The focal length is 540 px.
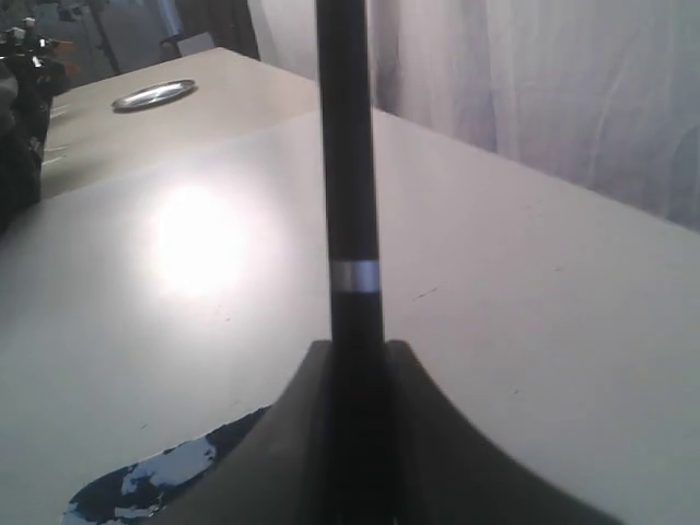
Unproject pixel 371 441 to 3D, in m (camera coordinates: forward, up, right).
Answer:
(0.100, -0.037, 0.004)

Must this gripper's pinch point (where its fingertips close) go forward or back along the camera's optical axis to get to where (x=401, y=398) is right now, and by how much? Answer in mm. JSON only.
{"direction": "back", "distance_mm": 25}

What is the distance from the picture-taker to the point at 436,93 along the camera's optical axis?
1.07 meters

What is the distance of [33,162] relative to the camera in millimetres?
1184

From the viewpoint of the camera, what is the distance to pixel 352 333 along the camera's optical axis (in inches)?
4.02

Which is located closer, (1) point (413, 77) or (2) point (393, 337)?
(2) point (393, 337)

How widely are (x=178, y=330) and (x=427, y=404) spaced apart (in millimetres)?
509

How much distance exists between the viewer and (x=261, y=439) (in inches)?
3.24

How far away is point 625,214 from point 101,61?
8.905 feet

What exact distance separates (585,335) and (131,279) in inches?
20.46

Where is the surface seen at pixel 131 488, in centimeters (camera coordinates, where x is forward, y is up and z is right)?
(38.1, -17.5, -15.2)

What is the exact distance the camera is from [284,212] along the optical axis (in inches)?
29.81

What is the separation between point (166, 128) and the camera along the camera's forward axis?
1295 mm

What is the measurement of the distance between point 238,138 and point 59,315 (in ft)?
1.89

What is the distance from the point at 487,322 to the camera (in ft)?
1.58

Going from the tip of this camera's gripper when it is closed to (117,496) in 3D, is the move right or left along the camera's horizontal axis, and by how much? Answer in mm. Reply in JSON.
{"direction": "left", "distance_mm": 162}

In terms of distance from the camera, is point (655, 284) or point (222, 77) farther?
point (222, 77)

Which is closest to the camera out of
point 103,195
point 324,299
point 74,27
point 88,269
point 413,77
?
point 324,299

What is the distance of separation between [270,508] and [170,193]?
90.8cm

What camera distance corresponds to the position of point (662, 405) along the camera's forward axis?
377 mm

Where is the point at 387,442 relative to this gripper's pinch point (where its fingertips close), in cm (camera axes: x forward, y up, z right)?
(-2.0, -0.4, 0.6)

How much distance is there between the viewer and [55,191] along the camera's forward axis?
1042mm

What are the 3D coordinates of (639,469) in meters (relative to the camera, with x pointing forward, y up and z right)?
(0.341, -0.144, 0.182)

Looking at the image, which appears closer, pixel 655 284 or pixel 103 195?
pixel 655 284

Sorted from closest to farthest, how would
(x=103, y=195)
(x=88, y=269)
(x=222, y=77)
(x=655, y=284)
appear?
(x=655, y=284), (x=88, y=269), (x=103, y=195), (x=222, y=77)

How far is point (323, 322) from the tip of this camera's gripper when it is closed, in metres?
0.41

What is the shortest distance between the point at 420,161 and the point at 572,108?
8.73 inches
